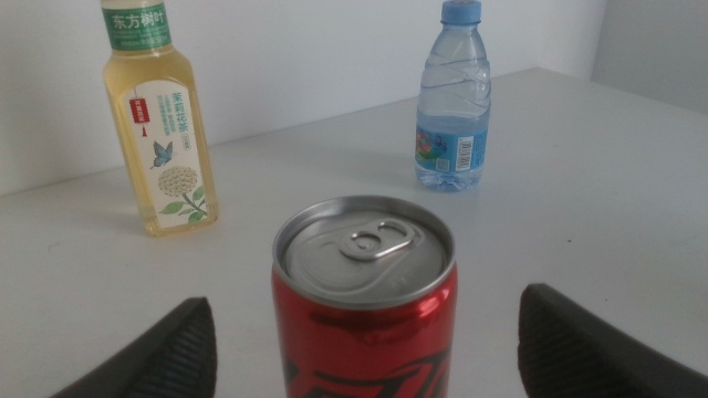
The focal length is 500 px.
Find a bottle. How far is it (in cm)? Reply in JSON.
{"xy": [456, 81], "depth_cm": 40.6}
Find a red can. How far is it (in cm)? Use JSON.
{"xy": [365, 270], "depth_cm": 16.5}
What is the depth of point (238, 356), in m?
0.30
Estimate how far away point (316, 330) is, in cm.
14.3
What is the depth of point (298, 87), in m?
0.59
